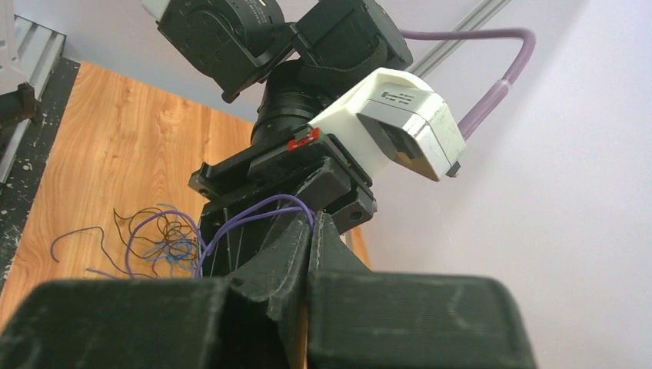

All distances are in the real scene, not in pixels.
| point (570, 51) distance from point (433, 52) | 30.1 cm |
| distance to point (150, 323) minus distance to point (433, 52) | -81.3 cm |
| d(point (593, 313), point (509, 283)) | 12.6 cm |
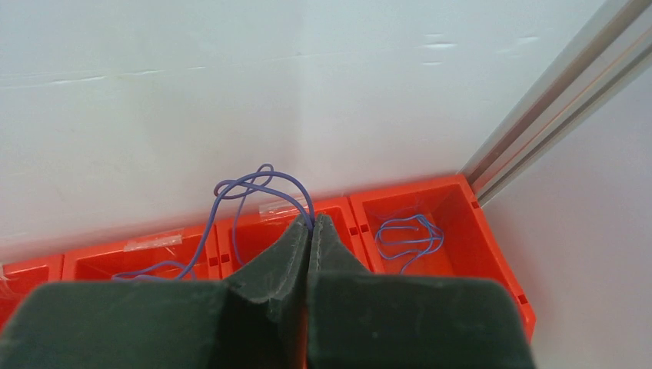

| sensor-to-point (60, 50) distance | 13.9 cm |
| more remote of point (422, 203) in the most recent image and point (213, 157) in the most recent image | Point (422, 203) in the most recent image |
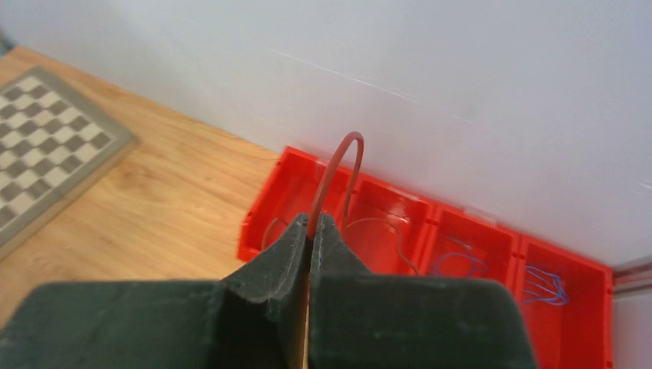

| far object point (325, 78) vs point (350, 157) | Point (350, 157) |
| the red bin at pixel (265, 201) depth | 48.8 cm |
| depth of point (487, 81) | 30.0 cm |
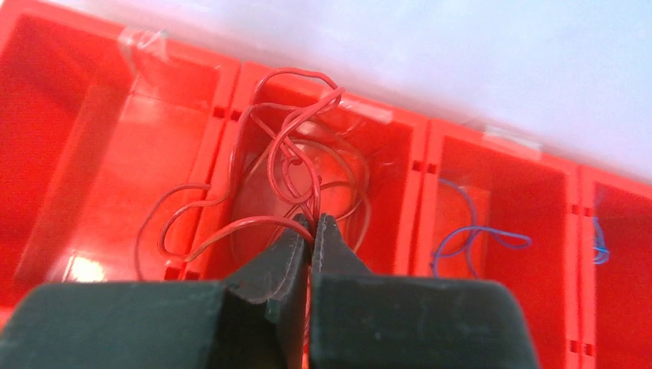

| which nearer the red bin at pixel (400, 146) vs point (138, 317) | Point (138, 317) |
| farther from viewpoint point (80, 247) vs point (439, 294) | Point (80, 247) |
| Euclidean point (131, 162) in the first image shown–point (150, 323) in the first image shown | 66.3 cm |
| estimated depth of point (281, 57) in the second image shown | 16.6 cm |
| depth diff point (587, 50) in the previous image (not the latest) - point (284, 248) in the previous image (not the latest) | 14.6 cm |
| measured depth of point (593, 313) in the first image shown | 51.5 cm |
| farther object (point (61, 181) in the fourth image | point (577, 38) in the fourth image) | Point (61, 181) in the fourth image |
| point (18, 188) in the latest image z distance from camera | 19.2 cm |
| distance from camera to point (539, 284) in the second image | 28.5 cm |
